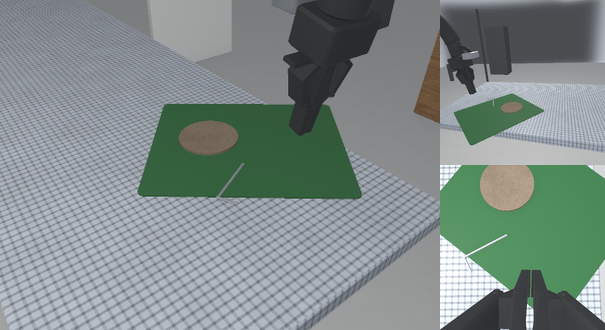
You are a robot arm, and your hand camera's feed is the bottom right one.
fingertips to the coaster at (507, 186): 17.3 cm
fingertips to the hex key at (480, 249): 12.3 cm
